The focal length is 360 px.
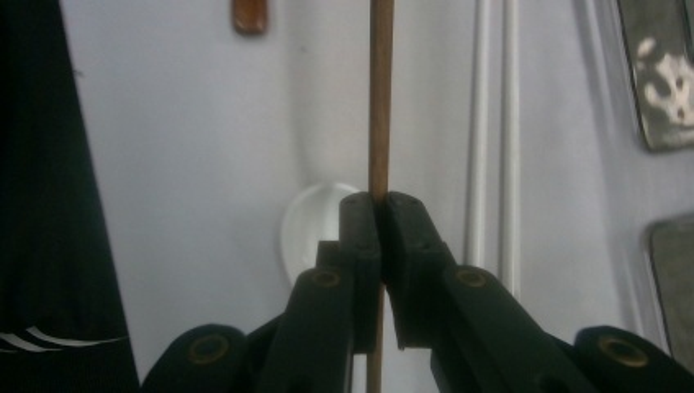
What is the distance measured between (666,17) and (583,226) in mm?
103

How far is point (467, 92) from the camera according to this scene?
17.6 cm

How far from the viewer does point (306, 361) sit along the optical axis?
4.9 centimetres

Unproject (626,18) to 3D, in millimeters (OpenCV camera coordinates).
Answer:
(142, -91, 180)

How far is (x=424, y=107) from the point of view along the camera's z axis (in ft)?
0.567

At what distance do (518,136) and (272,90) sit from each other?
0.123 metres

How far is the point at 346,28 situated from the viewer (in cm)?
16.7

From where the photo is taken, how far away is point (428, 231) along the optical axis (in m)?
0.079

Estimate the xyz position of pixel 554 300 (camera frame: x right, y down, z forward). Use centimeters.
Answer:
(10.8, 5.4, 18.3)

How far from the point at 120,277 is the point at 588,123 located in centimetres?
23.9

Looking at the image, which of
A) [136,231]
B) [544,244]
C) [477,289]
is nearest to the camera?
[477,289]

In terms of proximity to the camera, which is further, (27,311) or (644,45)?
(27,311)

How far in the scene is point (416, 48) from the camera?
17.2cm

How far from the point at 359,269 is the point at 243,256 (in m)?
0.105

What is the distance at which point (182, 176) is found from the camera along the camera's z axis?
0.158m

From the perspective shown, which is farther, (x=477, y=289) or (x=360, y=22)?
(x=360, y=22)

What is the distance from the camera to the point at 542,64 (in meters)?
0.181
